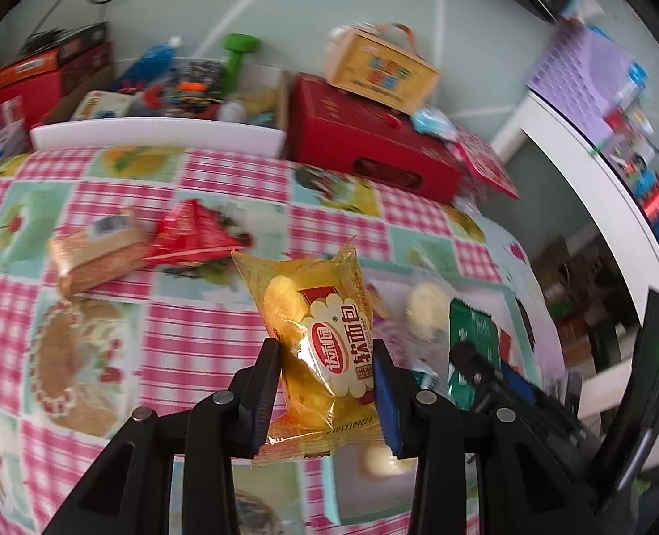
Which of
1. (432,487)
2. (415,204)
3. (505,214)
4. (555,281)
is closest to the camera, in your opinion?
(432,487)

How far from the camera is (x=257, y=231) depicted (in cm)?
25.7

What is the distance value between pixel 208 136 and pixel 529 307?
0.542m

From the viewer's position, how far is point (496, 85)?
50.8 centimetres

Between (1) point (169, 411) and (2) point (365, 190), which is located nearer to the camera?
(1) point (169, 411)

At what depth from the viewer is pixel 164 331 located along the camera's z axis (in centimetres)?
17.9

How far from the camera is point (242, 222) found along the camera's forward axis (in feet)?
0.836

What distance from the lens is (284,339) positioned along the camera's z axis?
4.10 inches

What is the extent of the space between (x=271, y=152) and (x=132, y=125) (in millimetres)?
191

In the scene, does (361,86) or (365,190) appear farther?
(361,86)

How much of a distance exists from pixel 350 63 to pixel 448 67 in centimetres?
27.9

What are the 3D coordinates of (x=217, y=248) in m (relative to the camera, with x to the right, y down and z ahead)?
(-0.081, -0.014, 0.188)

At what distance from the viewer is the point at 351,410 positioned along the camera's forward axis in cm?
9.1

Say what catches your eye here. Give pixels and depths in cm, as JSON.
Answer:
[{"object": "red box", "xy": [367, 143], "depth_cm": 39.9}, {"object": "brown wrapped snack", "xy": [94, 255], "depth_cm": 15.1}, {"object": "red bag", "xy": [192, 232], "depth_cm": 18.2}, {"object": "checked tablecloth", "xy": [215, 326], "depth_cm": 19.9}, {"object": "yellow bread pack", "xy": [318, 326], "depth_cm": 9.8}, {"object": "small yellow carton", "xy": [385, 72], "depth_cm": 42.1}]

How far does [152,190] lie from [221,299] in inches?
5.38

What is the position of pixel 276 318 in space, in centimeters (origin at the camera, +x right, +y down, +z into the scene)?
(-2.2, 2.1, 10.8)

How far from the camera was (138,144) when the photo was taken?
26.1 cm

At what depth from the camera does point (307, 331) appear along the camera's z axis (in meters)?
0.097
